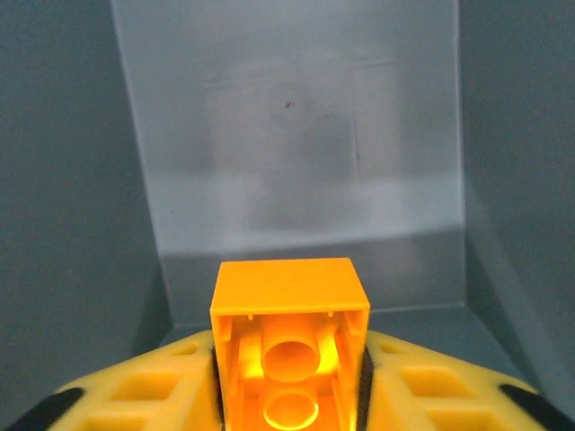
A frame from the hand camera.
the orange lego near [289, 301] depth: 74 mm.
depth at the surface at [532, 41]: 94 mm.
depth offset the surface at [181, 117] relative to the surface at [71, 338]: 41 mm.
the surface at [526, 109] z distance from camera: 100 mm.
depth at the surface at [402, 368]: 69 mm.
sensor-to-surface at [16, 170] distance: 86 mm.
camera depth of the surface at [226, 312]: 73 mm.
